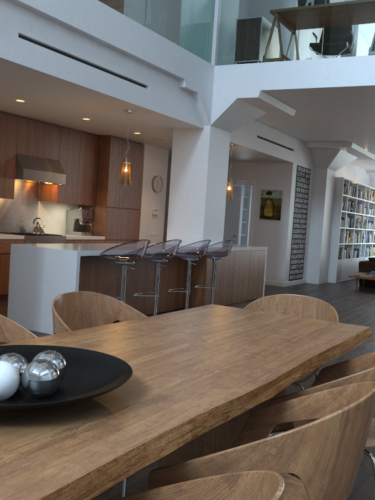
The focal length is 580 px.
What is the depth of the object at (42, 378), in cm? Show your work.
Opposite edges: (20, 378), (60, 378)
True size: about 10.3 cm
Apparent size = 60 - 20 = 40 px
Depth = focal length * true size / apparent size = 580 * 10.3 / 40 = 149.3 cm
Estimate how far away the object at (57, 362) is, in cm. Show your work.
Opposite edges: (38, 353), (65, 375)
True size: about 9.7 cm
Apparent size = sqrt((65 - 38)^2 + (375 - 353)^2) = 35 px
Depth = focal length * true size / apparent size = 580 * 9.7 / 35 = 160.7 cm
